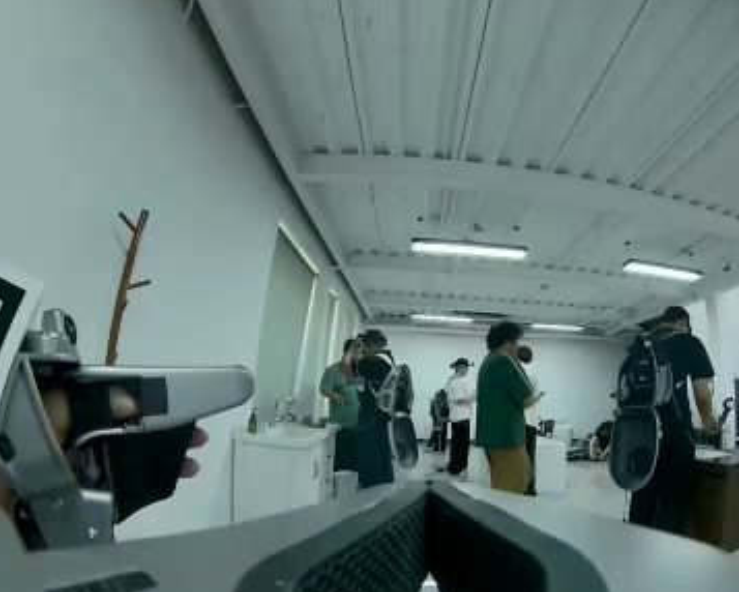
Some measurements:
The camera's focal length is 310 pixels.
Range to the surface at (613,110)? Use meters. -> Around 1.46 m.
Range to the surface at (590,96)? Use meters. -> Around 1.44 m.
Range to the surface at (363,468)? Use meters. -> Around 2.44 m.
